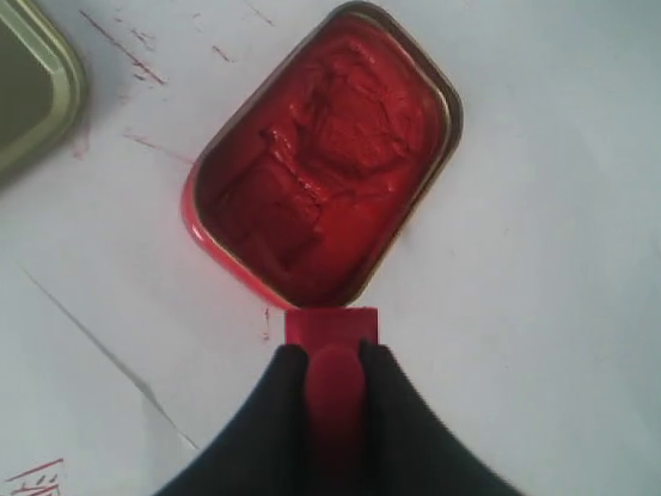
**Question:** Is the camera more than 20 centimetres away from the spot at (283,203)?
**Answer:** Yes

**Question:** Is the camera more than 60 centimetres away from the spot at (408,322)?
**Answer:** No

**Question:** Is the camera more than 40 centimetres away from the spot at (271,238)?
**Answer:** No

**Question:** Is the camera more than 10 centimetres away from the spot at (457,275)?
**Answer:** Yes

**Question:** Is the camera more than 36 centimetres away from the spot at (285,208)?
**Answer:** No

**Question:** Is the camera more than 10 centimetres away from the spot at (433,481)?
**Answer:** No

